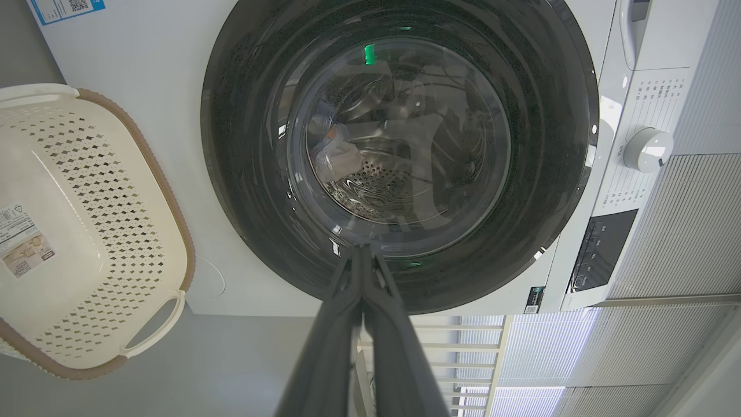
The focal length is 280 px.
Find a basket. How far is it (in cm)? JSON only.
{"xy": [96, 245], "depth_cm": 39.0}
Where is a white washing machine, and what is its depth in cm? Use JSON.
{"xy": [405, 126], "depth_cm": 36.0}
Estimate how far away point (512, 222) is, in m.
0.353
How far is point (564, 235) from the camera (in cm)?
36.7
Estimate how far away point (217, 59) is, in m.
0.277
